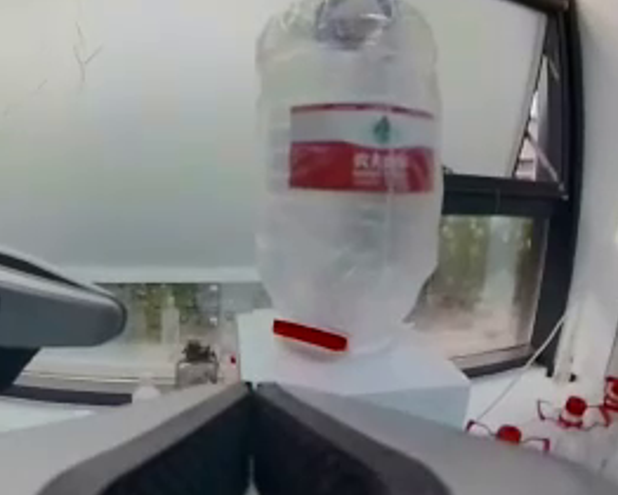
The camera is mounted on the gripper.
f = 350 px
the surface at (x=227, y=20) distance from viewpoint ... 888 millimetres.
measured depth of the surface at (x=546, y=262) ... 1413 millimetres.
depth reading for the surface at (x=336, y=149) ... 388 millimetres.
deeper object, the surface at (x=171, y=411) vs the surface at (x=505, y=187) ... The surface at (x=505, y=187).
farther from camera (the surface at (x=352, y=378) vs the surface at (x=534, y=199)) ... The surface at (x=534, y=199).
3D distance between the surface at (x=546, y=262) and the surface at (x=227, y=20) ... 1529 millimetres.
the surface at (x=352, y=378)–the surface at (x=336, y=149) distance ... 277 millimetres.
